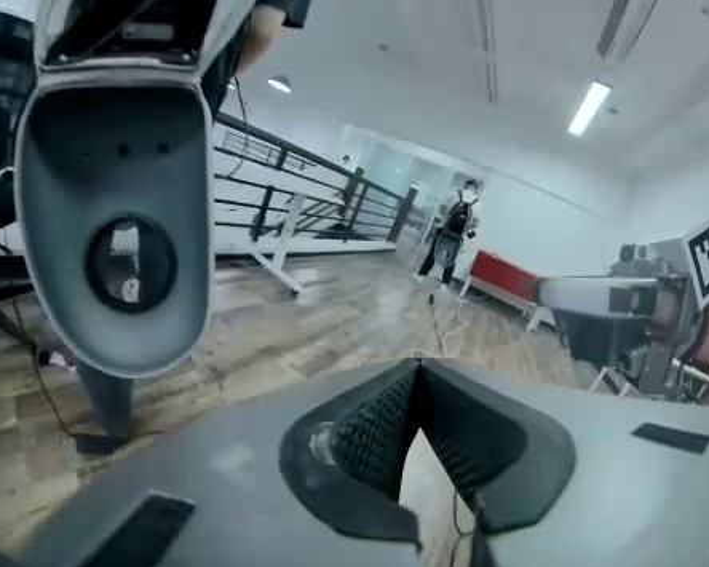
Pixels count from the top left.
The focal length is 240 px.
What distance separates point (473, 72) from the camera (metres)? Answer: Approximately 2.617 metres.
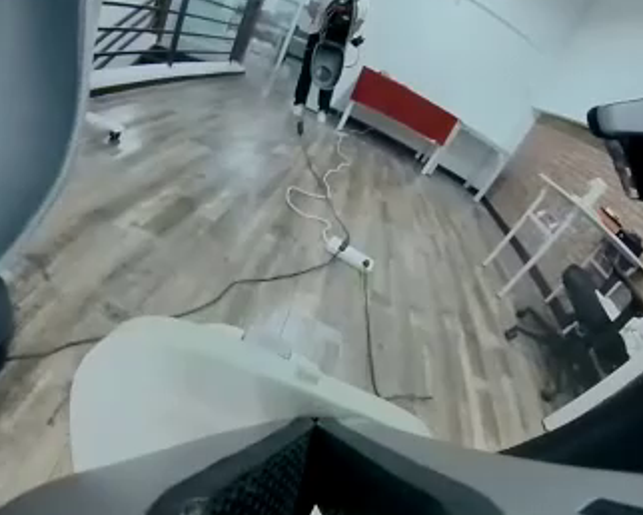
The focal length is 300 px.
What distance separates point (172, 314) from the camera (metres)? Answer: Approximately 0.773 metres.
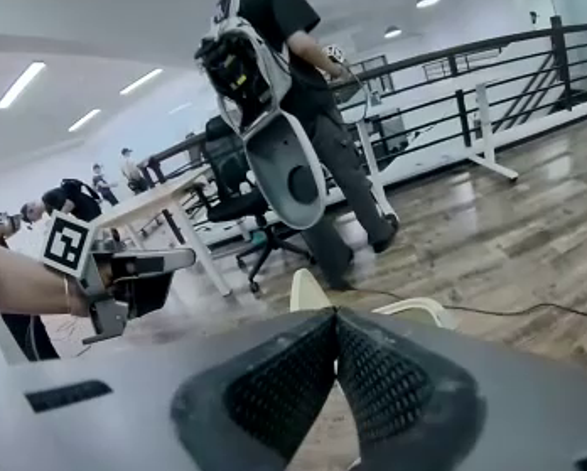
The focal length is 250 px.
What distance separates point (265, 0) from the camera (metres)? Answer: Approximately 0.732 metres.
